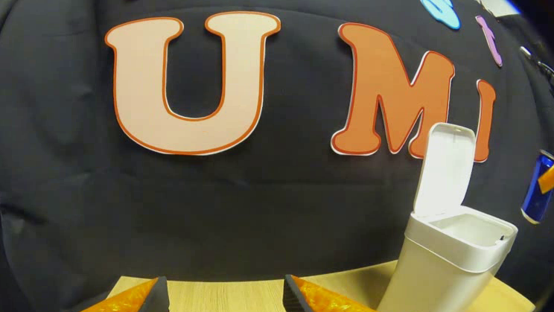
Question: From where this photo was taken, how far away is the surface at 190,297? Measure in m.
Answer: 0.498

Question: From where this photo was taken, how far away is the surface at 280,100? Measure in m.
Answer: 0.460

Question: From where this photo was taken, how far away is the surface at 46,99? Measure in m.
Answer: 0.285

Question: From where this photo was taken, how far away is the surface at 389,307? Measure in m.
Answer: 0.425

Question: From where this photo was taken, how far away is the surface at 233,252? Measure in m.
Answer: 0.538

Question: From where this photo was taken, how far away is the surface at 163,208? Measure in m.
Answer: 0.467

